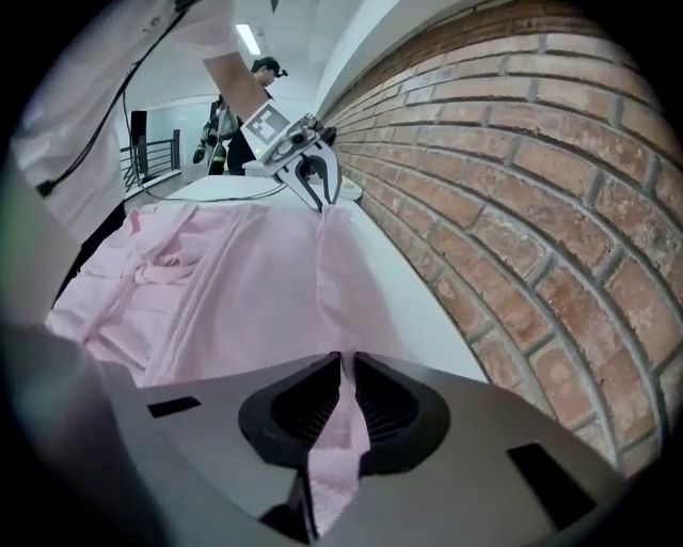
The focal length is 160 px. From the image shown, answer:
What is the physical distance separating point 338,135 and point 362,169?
71.2cm

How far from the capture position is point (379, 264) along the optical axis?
272 millimetres

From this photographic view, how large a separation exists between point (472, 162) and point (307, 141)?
0.263 metres

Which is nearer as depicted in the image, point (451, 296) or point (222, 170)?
point (451, 296)

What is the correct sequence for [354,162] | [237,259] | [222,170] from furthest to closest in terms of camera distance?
[222,170]
[354,162]
[237,259]

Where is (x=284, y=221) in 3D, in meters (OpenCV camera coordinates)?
(-0.109, -0.098, 0.276)

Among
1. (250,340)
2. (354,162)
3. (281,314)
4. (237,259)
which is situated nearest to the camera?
(250,340)

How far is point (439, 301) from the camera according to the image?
253mm

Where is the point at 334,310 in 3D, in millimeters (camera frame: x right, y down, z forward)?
(-9, 35, 158)

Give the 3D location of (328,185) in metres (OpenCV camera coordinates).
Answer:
(-0.025, -0.141, 0.232)

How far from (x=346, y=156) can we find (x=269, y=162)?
0.727 m

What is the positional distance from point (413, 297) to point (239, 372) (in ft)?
0.761

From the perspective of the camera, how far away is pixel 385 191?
423 millimetres

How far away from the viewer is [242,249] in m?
0.193

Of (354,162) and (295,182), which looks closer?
(295,182)

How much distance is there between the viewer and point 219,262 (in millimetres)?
164

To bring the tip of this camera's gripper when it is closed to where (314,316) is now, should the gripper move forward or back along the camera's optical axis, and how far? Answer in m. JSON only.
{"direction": "forward", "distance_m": 0.048}

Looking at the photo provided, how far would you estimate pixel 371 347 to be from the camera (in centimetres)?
14.6

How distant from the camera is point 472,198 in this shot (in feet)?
0.646

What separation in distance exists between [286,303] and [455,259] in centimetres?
25.6

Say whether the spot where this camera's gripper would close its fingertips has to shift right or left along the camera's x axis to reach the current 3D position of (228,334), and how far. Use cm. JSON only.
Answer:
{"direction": "left", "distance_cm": 8.8}

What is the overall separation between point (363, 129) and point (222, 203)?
658mm

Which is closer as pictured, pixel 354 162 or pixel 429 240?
pixel 429 240

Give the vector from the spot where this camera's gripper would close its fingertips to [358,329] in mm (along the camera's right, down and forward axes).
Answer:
(21, 1, 50)

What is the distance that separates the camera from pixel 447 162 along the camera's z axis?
0.756 feet

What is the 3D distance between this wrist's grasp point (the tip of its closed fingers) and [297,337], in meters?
0.043

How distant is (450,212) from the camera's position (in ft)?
0.777
